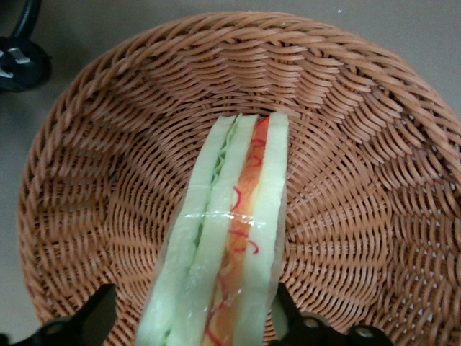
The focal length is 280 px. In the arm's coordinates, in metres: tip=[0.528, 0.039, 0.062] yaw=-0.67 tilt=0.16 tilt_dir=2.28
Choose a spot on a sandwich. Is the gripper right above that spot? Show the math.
Sandwich: pixel (223, 246)
Spot straight below the gripper: (211, 266)
Gap right in the picture ~ 0.014 m
Gap up in the picture ~ 0.025 m
Picture right, in the arm's axes = (cos(yaw), sin(yaw)) = (cos(-0.67), sin(-0.67)) = (0.784, -0.621)
Picture up, in the arm's axes = (-sin(yaw), cos(yaw)) = (0.621, 0.784)
Move = gap right * picture right + gap up * picture up = 0.014 * (0.784, -0.621) + 0.025 * (0.621, 0.784) = (0.027, 0.011) m
New position = tip + move = (0.528, 0.039) + (0.027, 0.011) = (0.555, 0.050) m
Distance to move = sqrt(0.027**2 + 0.011**2) = 0.029 m
Lined up (within 0.02 m)? 0.029 >= 0.02, so no
